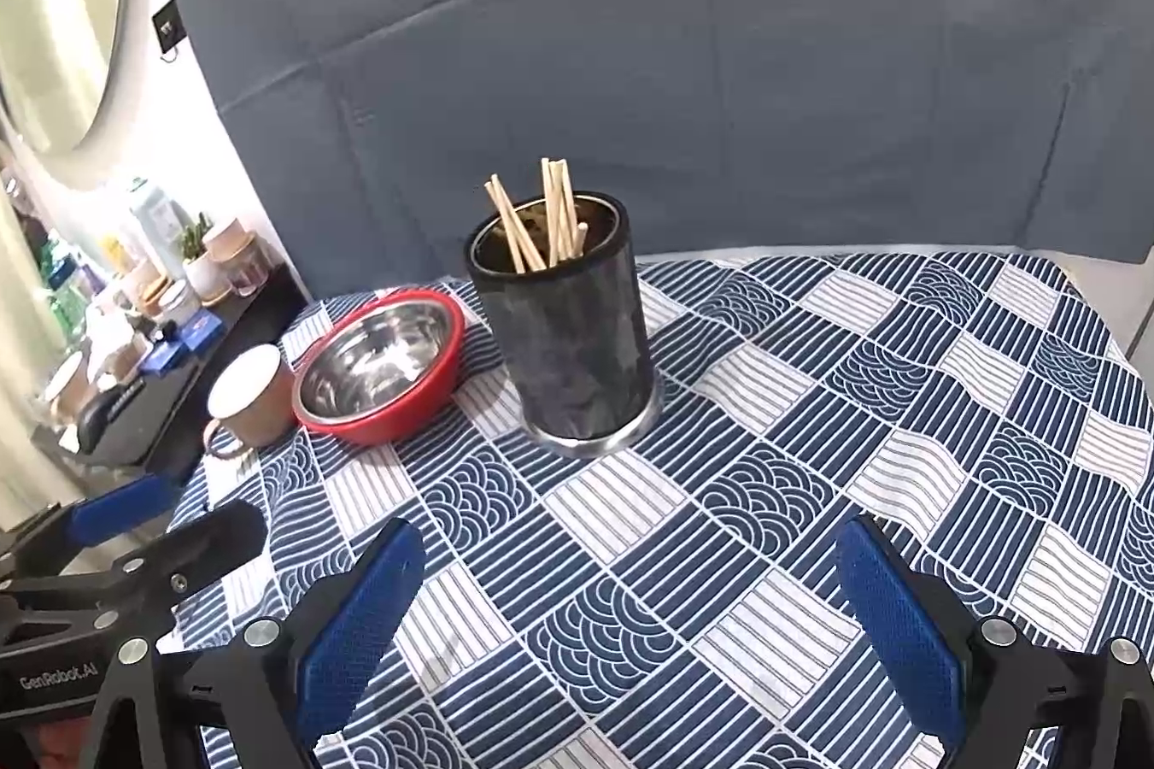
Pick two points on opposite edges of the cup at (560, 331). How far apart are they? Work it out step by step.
Physical size ~ 9.5 cm
Edges: (501, 348), (642, 309)
Size in pixels = sqrt((642 - 501)**2 + (348 - 309)**2) = 146 px
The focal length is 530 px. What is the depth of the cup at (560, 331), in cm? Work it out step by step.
Depth = focal length * physical size / size in pixels = 530 * 9.5 / 146 = 34.5 cm
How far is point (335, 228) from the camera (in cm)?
55.8
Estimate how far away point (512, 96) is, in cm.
43.2
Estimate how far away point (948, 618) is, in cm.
7.4
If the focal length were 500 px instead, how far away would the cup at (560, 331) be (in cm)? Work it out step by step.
Depth = focal length * physical size / size in pixels = 500 * 9.5 / 146 = 32.5 cm
